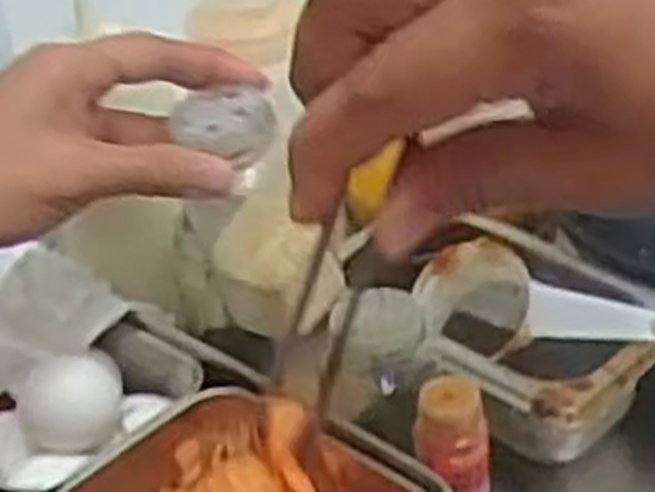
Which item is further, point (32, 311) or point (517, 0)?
point (32, 311)

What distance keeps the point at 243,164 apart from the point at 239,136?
0.035ft

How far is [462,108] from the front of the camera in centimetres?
24.0

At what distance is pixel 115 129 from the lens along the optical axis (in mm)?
499

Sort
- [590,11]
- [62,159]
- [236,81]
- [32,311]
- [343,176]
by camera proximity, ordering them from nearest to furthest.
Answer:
1. [590,11]
2. [343,176]
3. [62,159]
4. [236,81]
5. [32,311]

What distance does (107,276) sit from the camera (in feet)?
1.98

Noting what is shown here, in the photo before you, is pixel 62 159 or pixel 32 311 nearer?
pixel 62 159

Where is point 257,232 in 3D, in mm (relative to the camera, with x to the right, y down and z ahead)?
(-28, -5, 507)

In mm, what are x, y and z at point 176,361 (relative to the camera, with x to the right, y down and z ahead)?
(-69, 53, 585)

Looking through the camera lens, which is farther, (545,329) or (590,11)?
(545,329)

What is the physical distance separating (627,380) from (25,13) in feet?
1.26

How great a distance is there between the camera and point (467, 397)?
1.611ft

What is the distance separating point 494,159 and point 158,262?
36.6cm

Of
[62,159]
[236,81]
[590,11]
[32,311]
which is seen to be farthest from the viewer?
[32,311]

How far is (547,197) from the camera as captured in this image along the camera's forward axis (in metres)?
0.26

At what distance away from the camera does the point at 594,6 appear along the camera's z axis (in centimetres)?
22.4

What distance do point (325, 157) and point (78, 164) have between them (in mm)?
218

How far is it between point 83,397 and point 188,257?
0.274ft

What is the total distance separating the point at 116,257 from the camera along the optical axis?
59.5cm

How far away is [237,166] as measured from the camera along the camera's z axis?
0.49 m

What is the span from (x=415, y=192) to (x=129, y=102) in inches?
11.44

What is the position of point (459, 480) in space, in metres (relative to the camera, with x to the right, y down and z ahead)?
(0.053, 0.095, 0.499)

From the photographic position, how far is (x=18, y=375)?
22.47 inches
